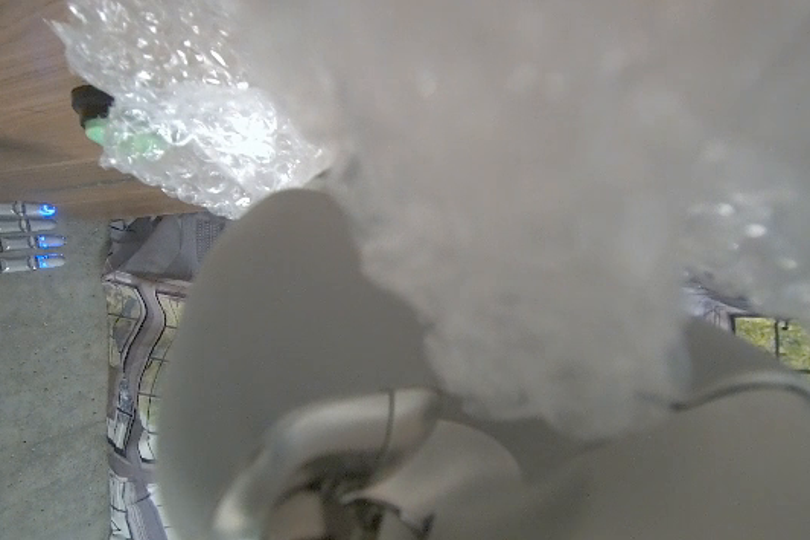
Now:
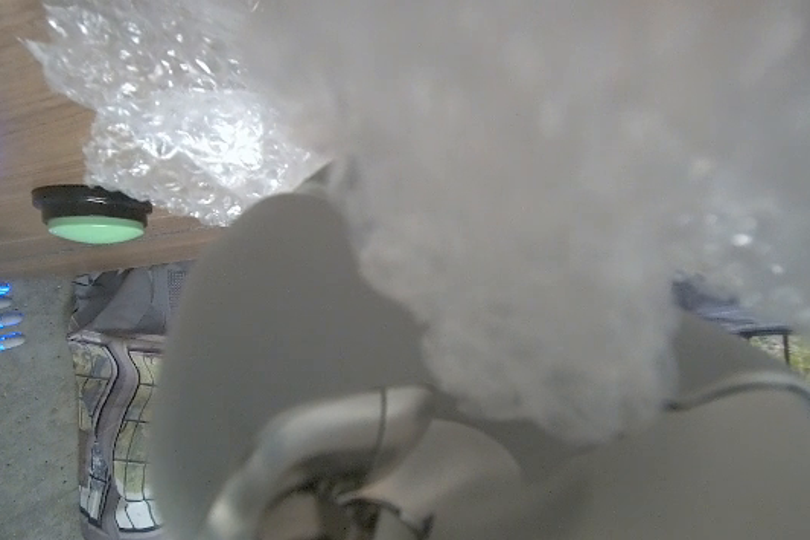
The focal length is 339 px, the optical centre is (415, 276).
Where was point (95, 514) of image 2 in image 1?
[120, 445]
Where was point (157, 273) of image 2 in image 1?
[186, 221]
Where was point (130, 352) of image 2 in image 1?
[158, 294]
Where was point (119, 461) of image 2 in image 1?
[144, 396]
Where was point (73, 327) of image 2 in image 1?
[108, 269]
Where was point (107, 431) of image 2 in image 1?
[134, 367]
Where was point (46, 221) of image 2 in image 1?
[84, 125]
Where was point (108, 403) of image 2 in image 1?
[136, 342]
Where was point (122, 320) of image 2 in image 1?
[152, 263]
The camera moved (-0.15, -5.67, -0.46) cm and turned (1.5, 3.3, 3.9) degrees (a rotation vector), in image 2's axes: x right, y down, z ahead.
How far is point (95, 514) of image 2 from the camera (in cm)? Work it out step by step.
In image 1: (120, 445)
Lens distortion: small, but non-square pixels can throw off triangulation
Estimated depth ≈ 81.7 cm
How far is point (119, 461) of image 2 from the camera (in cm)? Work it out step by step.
In image 1: (144, 396)
Lens distortion: small, but non-square pixels can throw off triangulation
Estimated depth ≈ 75.8 cm
